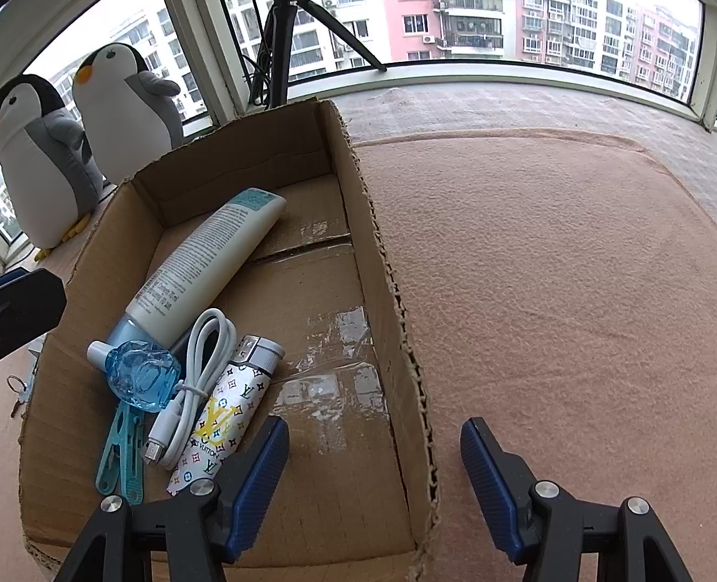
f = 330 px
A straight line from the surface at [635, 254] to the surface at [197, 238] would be 10in long.
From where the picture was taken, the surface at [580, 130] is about 10in away.
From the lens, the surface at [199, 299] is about 6in away.
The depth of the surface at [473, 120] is 11in.
